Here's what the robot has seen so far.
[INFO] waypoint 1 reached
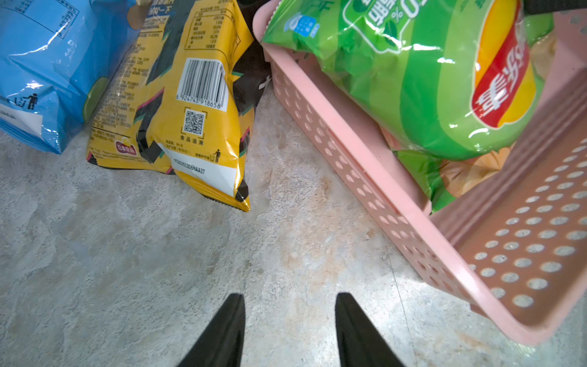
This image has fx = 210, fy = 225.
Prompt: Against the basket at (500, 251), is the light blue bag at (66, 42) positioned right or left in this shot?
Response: Left

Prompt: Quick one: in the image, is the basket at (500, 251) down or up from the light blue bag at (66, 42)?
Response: Down

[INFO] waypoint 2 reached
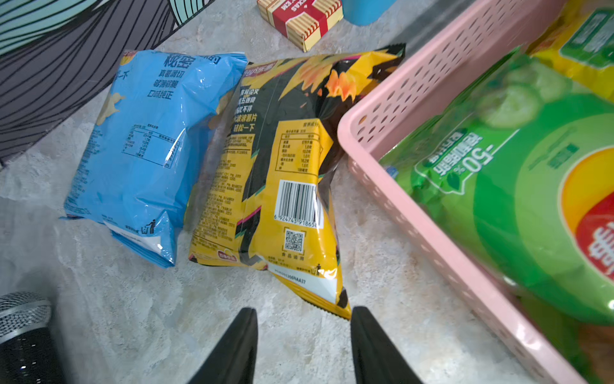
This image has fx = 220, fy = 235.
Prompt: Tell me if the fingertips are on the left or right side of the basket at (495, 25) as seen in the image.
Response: Left

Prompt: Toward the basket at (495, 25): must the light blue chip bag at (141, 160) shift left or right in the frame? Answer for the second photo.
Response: Right

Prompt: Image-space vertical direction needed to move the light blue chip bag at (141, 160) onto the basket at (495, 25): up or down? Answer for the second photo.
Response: Up

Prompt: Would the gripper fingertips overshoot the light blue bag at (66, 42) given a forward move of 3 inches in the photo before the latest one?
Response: No

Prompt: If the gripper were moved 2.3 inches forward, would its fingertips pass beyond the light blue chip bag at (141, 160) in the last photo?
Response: No

